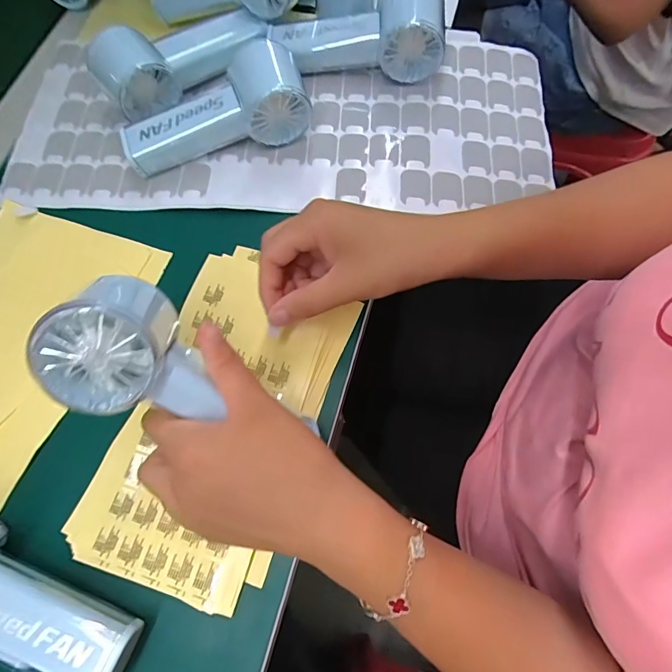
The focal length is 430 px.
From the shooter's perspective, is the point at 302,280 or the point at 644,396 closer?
the point at 644,396

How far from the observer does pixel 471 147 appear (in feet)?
1.217

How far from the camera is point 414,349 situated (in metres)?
0.471

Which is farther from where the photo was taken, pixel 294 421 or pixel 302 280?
pixel 302 280

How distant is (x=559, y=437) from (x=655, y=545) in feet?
0.484

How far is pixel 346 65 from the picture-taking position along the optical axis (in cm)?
38.5

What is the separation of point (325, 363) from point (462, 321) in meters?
0.201

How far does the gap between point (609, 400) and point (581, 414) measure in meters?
0.104

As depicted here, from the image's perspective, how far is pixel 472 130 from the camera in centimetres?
37.5

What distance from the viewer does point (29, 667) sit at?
0.224 metres

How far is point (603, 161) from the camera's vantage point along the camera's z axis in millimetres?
728

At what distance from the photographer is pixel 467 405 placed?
46.7 centimetres

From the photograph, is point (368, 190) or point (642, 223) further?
point (368, 190)

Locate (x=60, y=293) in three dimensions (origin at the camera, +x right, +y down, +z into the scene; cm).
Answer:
(-22.1, -3.4, 34.6)

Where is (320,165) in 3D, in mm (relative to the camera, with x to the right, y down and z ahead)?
(-13, -144, 364)

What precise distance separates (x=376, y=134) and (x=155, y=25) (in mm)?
294

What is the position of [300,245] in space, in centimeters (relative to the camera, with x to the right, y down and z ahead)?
(-2.1, -5.4, 26.0)

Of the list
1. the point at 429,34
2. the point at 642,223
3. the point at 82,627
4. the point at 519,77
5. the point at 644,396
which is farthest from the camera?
the point at 519,77

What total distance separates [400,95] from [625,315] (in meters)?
0.278

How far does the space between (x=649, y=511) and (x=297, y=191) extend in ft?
1.011

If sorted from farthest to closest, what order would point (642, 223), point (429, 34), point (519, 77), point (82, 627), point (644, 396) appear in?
point (519, 77) > point (429, 34) > point (642, 223) > point (82, 627) > point (644, 396)

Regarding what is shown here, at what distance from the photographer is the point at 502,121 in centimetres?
38.2

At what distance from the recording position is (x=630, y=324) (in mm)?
217
